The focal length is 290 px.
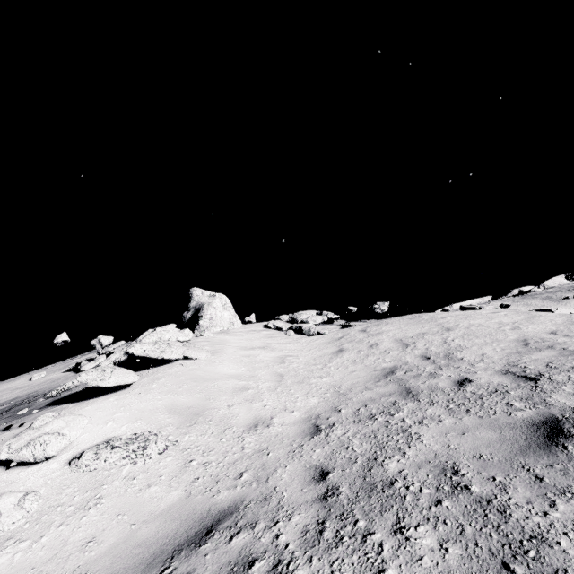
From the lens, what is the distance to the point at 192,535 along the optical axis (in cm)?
285

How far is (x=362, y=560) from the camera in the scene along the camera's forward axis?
218 centimetres

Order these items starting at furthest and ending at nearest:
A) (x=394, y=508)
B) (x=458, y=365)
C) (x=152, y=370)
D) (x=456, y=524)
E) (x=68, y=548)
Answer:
(x=152, y=370)
(x=458, y=365)
(x=68, y=548)
(x=394, y=508)
(x=456, y=524)

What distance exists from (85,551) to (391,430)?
12.7 feet

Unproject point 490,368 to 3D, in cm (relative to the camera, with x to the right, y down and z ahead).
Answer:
(457, 183, 645)

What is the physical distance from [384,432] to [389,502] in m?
1.54

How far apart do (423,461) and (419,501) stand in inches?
28.0

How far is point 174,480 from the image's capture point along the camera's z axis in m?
3.85

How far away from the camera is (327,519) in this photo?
106 inches

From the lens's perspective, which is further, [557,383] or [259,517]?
[557,383]

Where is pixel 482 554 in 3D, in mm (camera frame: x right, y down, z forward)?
(1374, 1886, 2021)

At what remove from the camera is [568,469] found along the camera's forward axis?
106 inches

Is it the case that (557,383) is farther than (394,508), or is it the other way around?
(557,383)

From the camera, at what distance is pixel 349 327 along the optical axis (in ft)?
47.8

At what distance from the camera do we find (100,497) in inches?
138

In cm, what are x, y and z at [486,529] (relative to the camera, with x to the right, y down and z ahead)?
(154, 187, 221)

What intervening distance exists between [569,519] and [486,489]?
59 centimetres

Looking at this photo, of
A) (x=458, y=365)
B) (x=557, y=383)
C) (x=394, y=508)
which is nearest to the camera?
(x=394, y=508)

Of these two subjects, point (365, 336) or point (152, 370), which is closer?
point (152, 370)

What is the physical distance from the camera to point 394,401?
5445 millimetres

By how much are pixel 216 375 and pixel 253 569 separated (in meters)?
5.20

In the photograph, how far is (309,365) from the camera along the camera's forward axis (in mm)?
8914

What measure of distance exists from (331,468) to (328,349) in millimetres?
7140
